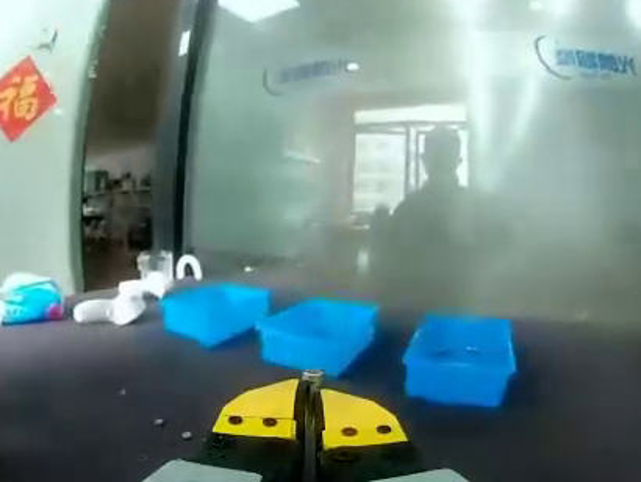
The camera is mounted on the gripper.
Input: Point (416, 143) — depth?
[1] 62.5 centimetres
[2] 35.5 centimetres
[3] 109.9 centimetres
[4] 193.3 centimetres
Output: 1
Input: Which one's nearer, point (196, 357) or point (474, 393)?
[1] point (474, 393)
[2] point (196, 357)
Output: 1
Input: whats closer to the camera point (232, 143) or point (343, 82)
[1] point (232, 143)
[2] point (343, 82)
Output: 2
